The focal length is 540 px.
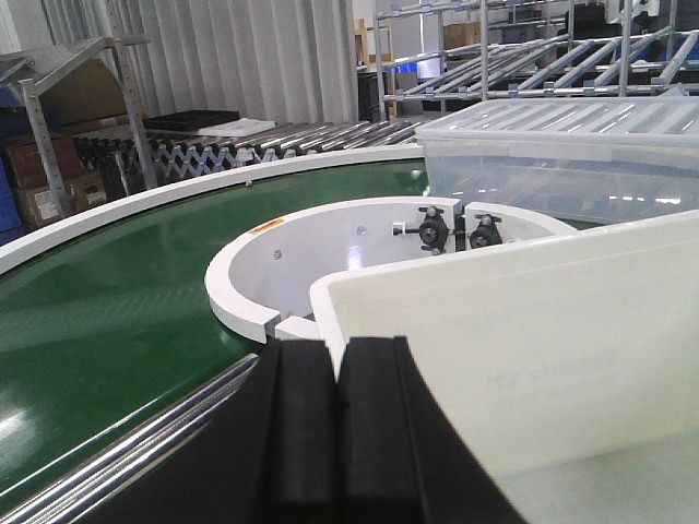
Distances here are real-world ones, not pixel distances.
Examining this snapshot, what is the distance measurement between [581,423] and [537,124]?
2.566 feet

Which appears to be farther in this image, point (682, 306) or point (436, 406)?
point (682, 306)

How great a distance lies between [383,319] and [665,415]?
28.9cm

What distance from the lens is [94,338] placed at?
0.843 m

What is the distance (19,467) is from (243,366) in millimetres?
269

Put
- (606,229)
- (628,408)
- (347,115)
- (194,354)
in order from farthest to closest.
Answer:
(347,115), (194,354), (628,408), (606,229)

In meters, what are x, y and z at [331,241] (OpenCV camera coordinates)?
(-0.008, 0.006, 1.201)

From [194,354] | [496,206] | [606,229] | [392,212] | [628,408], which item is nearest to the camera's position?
[606,229]

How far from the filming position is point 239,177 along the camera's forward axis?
166.5 cm

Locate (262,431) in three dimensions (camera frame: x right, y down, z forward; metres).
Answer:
(-0.012, 0.031, 0.087)

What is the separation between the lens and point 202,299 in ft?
3.039

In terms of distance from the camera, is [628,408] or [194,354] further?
[194,354]

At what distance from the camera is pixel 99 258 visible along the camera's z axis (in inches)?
46.81

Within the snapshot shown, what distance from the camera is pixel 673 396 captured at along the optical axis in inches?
19.20

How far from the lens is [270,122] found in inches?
114.92

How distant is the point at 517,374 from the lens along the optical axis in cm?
45.5

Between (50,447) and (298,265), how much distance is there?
632 mm

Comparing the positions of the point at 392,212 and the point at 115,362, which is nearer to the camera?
the point at 115,362

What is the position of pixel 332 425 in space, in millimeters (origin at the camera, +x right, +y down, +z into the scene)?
(0, 32, 92)

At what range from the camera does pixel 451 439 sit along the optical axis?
8.7 cm

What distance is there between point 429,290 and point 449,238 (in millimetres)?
744

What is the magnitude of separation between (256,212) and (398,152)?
22.31 inches

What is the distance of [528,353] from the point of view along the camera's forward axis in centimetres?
45.0
